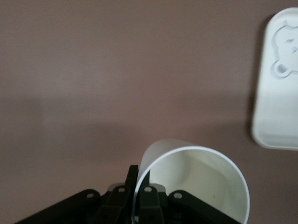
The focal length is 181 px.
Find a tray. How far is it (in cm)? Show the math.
Pixel: (279, 103)
Endpoints: (274, 15), (274, 148)
Apparent size = 148 - 15 = 133 px
Physical size ~ 21.5 cm
Distance = focal length * physical size / apparent size = 181 * 21.5 / 133 = 29.3 cm
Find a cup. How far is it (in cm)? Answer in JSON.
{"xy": [195, 181], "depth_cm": 18.6}
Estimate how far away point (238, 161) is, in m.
0.322
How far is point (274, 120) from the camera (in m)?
0.304
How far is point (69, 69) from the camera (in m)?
0.323
